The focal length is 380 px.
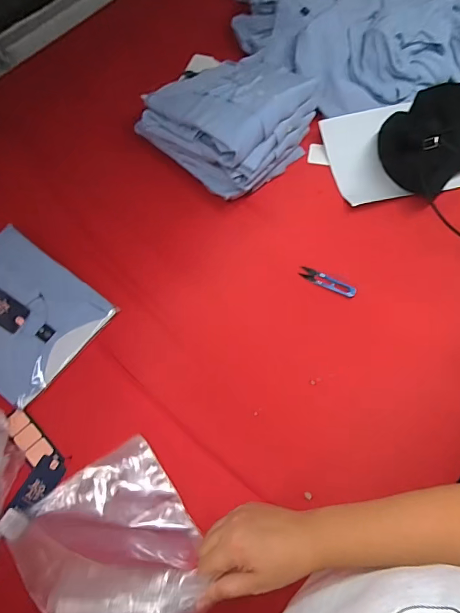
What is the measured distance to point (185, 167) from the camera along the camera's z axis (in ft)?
2.535

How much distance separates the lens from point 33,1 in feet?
3.867

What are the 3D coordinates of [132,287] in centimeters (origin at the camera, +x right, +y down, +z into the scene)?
(-16.6, -2.9, 67.1)

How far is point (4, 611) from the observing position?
1.579ft

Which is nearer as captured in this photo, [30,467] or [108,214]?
[30,467]

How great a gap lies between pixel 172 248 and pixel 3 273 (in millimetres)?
286

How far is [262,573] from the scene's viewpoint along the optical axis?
34.5 centimetres

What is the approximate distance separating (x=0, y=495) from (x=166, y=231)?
494 mm

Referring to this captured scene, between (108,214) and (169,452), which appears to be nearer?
(169,452)

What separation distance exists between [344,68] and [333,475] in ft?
2.550

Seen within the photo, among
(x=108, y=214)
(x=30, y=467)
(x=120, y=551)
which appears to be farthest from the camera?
(x=108, y=214)

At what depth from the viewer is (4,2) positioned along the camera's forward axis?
1126 mm

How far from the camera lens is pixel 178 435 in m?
0.578

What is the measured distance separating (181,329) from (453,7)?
0.862 m

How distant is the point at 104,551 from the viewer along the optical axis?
50.0cm

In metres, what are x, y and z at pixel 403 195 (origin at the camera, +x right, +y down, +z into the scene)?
(0.324, -0.201, 0.720)

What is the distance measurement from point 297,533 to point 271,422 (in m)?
0.225

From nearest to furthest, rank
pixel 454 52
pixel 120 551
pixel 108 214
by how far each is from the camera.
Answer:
pixel 120 551
pixel 108 214
pixel 454 52

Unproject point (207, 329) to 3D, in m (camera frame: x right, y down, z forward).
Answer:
(-0.036, 0.042, 0.639)

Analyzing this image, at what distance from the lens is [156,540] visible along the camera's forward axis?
0.513 meters

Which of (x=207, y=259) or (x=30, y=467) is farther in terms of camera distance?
(x=207, y=259)

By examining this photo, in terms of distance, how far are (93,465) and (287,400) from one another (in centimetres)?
31.0

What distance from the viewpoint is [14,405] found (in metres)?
0.598
